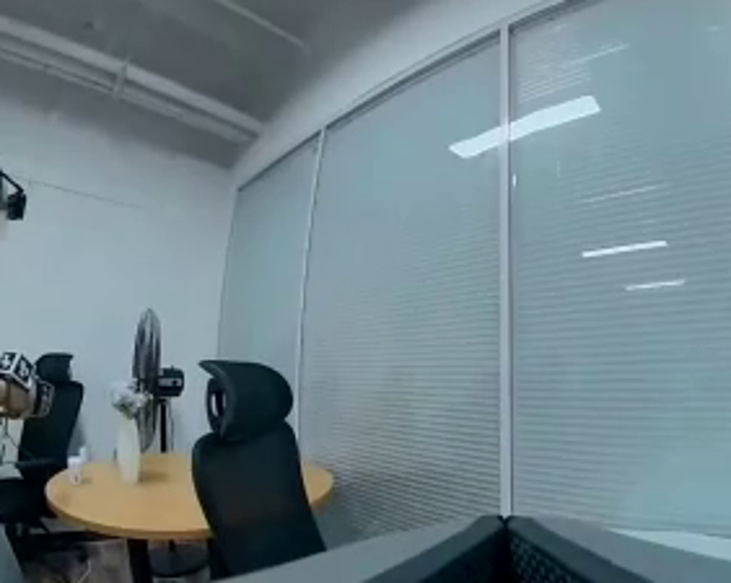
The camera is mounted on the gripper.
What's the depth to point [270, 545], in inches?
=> 30.7 inches
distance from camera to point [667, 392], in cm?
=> 69.7 centimeters
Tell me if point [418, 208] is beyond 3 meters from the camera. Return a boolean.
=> false
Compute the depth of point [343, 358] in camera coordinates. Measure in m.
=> 1.670 meters
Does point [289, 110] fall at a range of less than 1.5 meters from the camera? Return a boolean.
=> false
